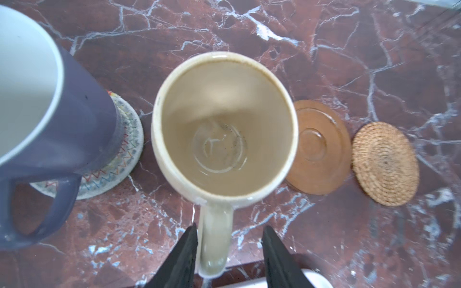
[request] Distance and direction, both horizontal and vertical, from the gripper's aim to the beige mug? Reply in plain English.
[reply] 0.003 meters to the left and 0.017 meters up, then it's aligned.
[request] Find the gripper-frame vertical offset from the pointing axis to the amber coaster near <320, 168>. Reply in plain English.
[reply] The TCP, moving up or down in the end effector's frame to center on the amber coaster near <320, 168>, needs to go 0.026 meters down.
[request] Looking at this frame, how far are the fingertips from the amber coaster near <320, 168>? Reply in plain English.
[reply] It's 0.153 meters.
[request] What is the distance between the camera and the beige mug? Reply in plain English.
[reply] Roughly 0.175 meters from the viewpoint.
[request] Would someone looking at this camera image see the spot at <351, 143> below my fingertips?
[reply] No.
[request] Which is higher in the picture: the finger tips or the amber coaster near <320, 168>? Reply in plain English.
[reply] In the picture, the amber coaster near <320, 168> appears higher than the finger tips.
